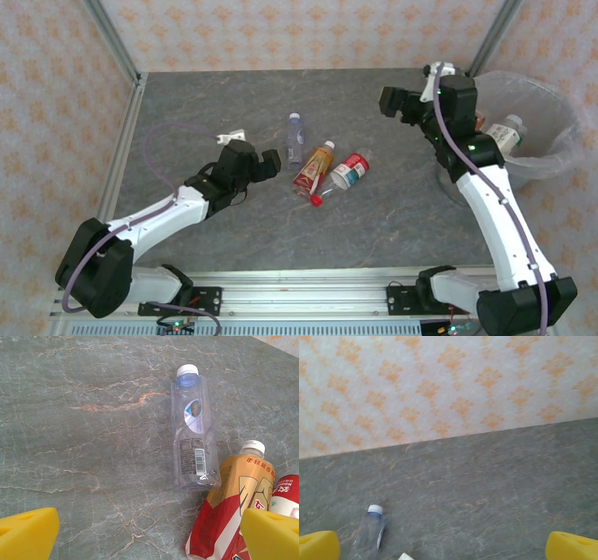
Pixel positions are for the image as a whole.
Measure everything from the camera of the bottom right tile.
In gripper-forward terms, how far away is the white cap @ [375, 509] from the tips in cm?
30.9
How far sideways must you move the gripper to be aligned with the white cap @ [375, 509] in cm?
15.0 to the left
